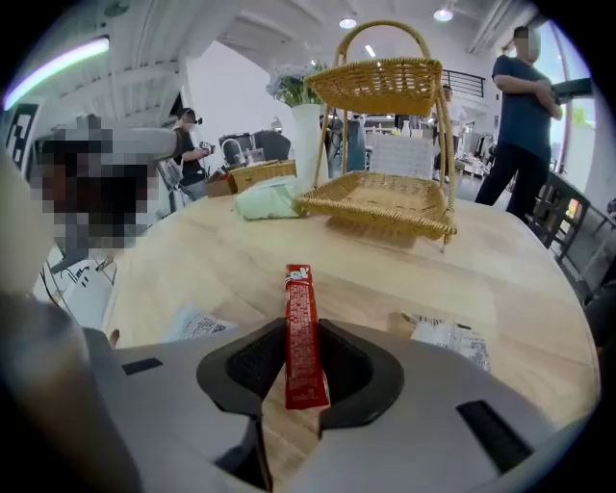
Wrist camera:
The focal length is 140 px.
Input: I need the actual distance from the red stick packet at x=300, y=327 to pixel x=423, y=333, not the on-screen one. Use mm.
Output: about 93mm
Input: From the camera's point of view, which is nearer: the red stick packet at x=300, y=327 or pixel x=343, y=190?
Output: the red stick packet at x=300, y=327
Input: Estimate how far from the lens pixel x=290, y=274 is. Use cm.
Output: about 13.4cm
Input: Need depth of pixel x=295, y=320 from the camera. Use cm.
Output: about 10.7cm
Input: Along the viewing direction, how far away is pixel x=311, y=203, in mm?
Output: about 205mm
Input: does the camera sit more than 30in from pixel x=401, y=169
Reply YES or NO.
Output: YES
